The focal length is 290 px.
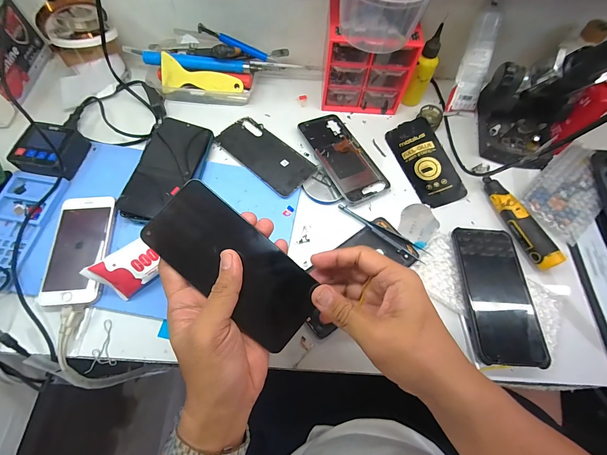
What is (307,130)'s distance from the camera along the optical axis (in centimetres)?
45.5

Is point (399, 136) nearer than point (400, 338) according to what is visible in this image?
No

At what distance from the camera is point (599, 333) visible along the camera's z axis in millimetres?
354

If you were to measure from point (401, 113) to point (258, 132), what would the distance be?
0.789ft

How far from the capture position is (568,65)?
35.7 centimetres

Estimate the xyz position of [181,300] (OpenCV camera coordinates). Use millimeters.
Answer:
(-102, 61, 243)

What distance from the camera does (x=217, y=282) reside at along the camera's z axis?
0.756 feet

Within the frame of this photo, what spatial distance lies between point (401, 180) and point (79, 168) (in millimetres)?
463

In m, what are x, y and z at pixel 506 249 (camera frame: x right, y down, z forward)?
(0.266, 0.029, 0.380)

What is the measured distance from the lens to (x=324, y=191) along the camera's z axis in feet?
1.38

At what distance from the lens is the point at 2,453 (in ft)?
1.15

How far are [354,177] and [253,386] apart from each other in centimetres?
29.9

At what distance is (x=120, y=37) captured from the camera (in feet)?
1.53

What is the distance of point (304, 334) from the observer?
1.104 feet

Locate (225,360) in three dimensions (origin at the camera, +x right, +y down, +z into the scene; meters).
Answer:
(-0.056, 0.096, 0.209)

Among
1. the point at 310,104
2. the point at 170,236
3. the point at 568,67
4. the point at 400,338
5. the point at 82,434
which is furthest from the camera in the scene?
the point at 82,434

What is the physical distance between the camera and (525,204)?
414 millimetres

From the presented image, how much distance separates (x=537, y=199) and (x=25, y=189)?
2.317 ft

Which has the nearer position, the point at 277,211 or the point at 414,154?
the point at 277,211

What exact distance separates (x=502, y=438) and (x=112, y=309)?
0.40m

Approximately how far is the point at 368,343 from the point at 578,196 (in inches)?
17.02

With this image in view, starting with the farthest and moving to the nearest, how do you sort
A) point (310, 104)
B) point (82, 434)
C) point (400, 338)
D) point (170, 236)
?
point (82, 434)
point (310, 104)
point (170, 236)
point (400, 338)

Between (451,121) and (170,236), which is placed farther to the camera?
(451,121)
